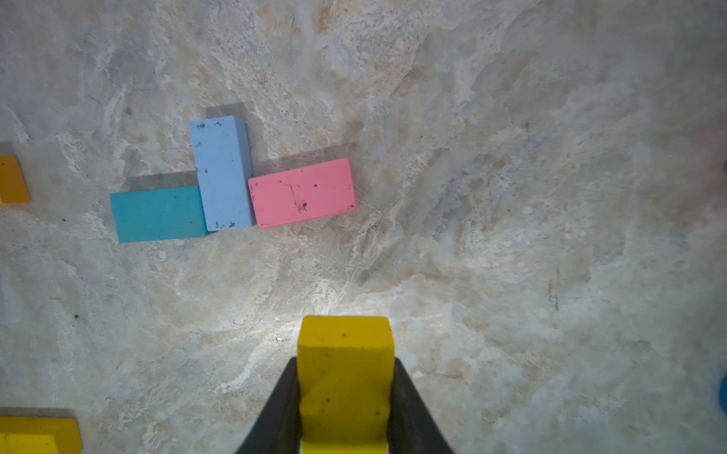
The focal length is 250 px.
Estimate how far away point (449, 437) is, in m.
0.181
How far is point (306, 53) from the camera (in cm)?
15.1
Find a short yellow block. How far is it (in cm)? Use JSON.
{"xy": [344, 345], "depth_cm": 7.6}
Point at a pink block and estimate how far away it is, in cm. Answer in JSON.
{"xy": [309, 193], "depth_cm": 14.8}
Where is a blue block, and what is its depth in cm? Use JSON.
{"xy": [218, 136], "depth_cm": 14.7}
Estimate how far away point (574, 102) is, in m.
0.145
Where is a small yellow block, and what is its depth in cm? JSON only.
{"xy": [59, 437], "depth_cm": 19.1}
